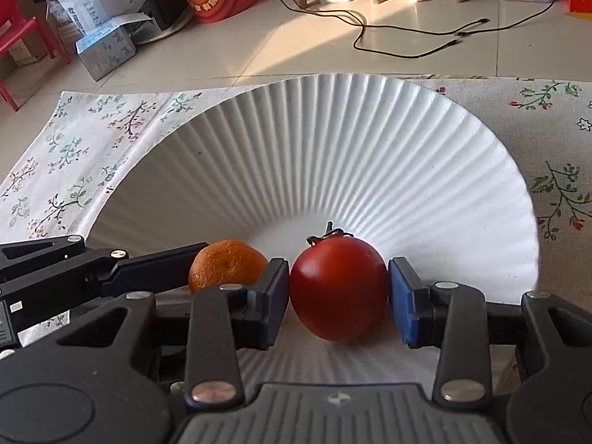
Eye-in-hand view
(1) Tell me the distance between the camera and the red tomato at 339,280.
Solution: 0.138 metres
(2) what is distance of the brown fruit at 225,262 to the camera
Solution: 0.167 metres
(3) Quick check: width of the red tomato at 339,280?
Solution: 0.037 metres
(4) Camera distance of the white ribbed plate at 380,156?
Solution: 0.204 metres
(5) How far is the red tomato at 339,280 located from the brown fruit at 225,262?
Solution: 0.055 metres
